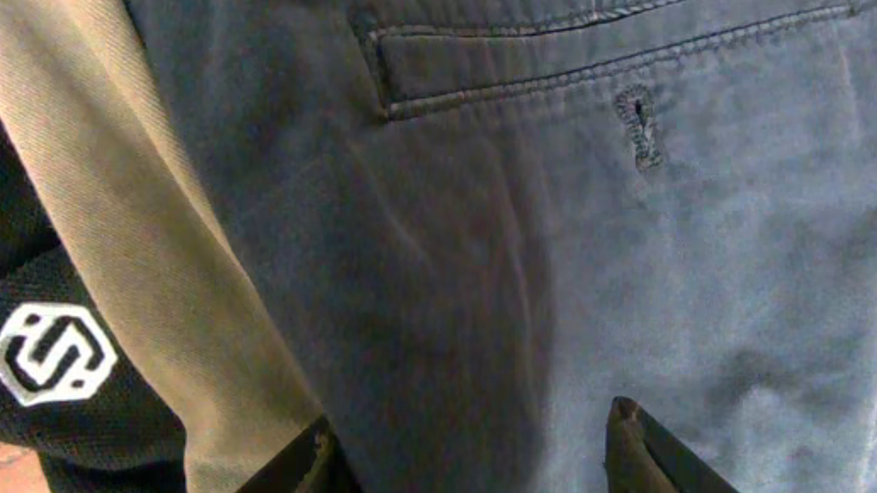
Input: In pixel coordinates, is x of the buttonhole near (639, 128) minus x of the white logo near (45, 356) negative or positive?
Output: positive
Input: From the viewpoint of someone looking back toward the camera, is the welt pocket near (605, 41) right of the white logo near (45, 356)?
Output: no
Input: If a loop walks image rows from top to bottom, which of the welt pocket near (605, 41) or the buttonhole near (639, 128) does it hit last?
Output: the buttonhole
